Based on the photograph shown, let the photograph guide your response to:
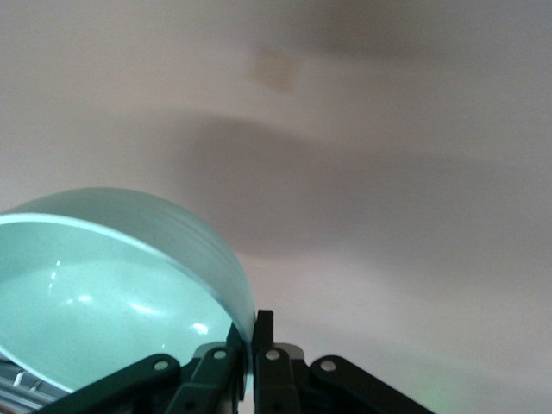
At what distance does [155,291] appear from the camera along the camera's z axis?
18.9 cm

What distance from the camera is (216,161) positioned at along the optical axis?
0.27 meters

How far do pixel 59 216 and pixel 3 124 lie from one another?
0.972 ft

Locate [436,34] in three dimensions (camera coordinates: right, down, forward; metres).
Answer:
(0.085, -0.094, 0.178)

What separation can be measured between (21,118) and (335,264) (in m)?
0.32

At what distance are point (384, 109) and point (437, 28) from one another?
0.05 m

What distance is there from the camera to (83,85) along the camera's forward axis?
0.26 metres

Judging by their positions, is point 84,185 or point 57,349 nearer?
point 57,349

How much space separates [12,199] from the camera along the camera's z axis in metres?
0.39

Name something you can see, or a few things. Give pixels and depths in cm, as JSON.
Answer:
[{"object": "green bowl", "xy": [104, 285], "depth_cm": 18.2}]

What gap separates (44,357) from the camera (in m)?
0.16

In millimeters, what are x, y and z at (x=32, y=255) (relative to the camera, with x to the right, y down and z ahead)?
(-115, 22, 155)

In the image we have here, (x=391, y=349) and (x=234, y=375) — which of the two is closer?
(x=234, y=375)

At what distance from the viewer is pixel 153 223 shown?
11.8 centimetres

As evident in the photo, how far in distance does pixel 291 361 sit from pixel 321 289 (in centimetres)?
21.6

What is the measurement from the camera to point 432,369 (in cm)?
36.0

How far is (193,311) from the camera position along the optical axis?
18.7 centimetres

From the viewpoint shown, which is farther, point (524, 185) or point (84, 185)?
point (84, 185)
